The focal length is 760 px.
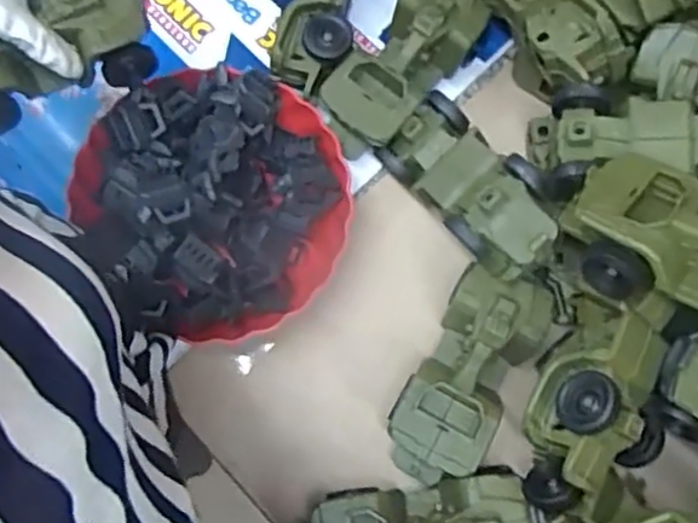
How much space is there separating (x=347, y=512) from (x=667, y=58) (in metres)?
0.429

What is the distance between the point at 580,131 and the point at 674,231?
10.8 centimetres

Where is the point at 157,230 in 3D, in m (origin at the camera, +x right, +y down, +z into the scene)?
(-0.160, -0.026, 0.635)

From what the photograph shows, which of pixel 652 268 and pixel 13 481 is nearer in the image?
pixel 13 481

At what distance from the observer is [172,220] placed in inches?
24.58

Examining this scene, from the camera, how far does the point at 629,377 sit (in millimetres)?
552

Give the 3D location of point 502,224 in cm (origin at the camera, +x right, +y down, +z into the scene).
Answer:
(11.8, -2.9, 58.5)

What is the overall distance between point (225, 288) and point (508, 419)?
0.276m

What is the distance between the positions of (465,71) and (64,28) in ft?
1.212

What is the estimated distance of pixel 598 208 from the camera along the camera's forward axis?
0.507 metres

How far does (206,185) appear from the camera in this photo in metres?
0.639

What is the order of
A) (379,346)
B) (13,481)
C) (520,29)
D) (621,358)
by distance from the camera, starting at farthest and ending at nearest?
(379,346) > (520,29) > (621,358) > (13,481)

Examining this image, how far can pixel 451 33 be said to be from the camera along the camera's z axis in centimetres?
67.4

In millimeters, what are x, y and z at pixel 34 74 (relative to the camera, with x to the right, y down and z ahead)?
(-236, -141, 569)

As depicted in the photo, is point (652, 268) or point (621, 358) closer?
point (652, 268)

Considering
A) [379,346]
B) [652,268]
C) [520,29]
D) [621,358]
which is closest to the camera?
[652,268]

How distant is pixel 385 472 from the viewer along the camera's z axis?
2.144 ft

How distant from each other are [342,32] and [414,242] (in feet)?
0.650

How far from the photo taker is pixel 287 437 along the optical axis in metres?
0.680

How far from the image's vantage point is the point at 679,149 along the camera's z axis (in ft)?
1.797

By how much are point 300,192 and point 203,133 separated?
10.5cm

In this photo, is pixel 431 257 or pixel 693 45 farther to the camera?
pixel 431 257

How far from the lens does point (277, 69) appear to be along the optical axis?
67.6 cm
